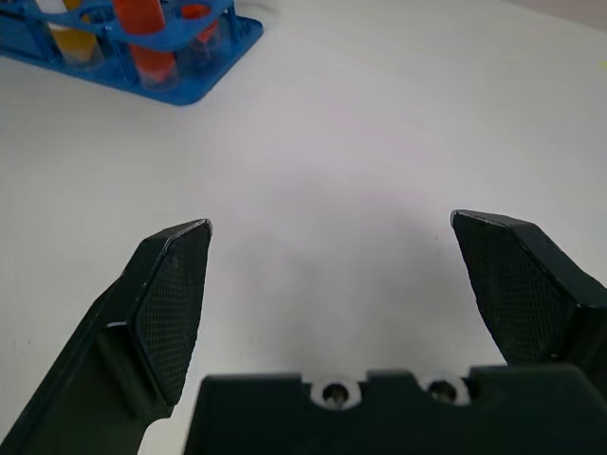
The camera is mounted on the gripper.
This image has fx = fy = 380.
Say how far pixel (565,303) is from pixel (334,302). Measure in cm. 11.5
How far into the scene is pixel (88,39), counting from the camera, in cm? 26.3
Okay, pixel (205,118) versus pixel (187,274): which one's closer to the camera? pixel (187,274)
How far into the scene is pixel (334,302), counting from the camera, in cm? 17.1
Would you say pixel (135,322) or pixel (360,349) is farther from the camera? pixel (360,349)
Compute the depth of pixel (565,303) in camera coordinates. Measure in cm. 6.1
